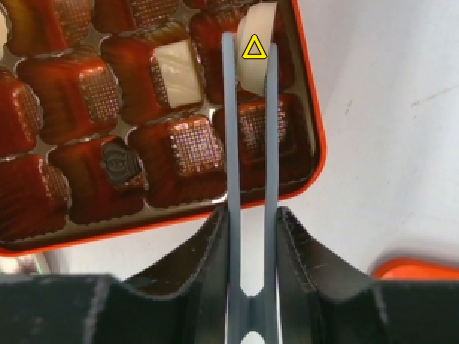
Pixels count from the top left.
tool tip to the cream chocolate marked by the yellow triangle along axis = 5.2 cm
